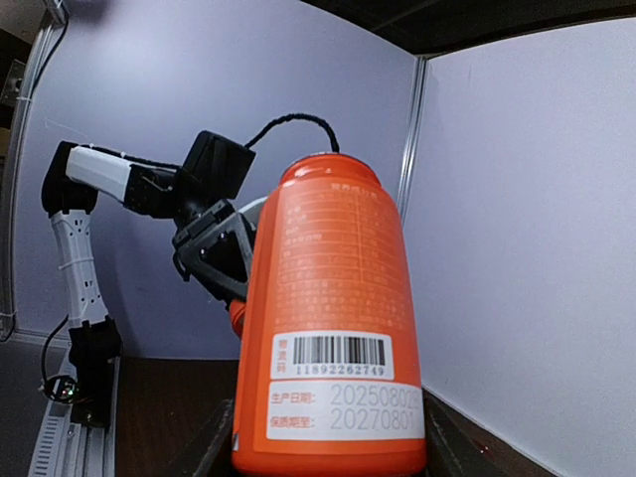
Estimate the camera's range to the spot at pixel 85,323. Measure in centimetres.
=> The spot at pixel 85,323 sits about 43.5 cm away.
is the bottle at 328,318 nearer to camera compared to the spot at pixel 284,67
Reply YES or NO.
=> YES
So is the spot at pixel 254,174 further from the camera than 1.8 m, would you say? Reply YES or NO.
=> NO
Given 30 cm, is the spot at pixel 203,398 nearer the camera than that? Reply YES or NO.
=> NO
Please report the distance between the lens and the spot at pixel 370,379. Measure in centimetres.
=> Estimated at 6.8 cm.
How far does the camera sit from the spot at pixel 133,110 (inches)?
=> Roughly 24.2 in from the viewpoint.
